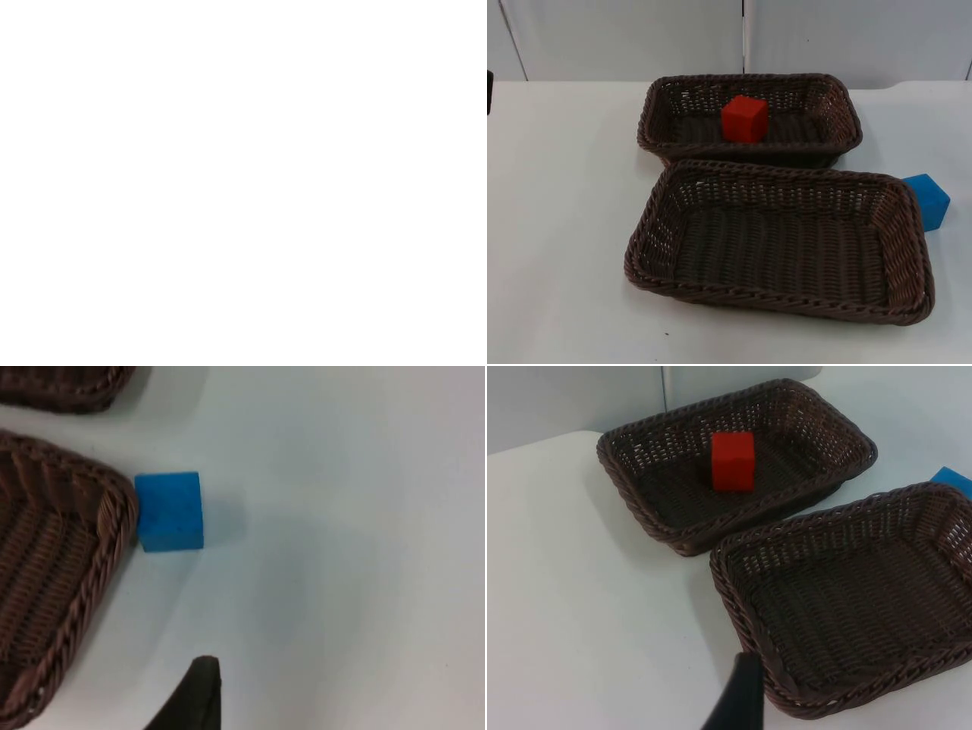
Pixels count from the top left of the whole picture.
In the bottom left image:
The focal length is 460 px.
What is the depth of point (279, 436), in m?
0.43
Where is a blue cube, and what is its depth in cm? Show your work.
Location: (171, 512)
Edge pixels: (167, 473), (171, 550)
Apparent size = √((171 - 167)² + (550 - 473)²) = 77 px
Actual size ≈ 6.3 cm
Depth = focal length × actual size / apparent size = 460 × 6.3 / 77 = 37.6 cm
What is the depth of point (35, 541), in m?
0.37
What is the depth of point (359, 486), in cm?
42.0
